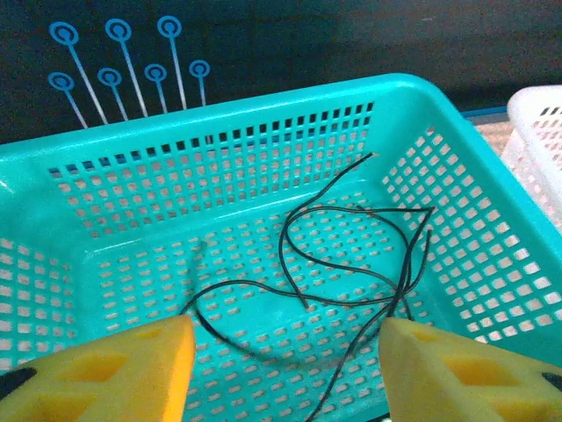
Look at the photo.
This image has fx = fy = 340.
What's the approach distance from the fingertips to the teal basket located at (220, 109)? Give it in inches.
7.2 inches

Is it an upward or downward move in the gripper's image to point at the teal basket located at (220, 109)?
up

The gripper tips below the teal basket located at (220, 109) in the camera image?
yes

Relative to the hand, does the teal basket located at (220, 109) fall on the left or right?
left

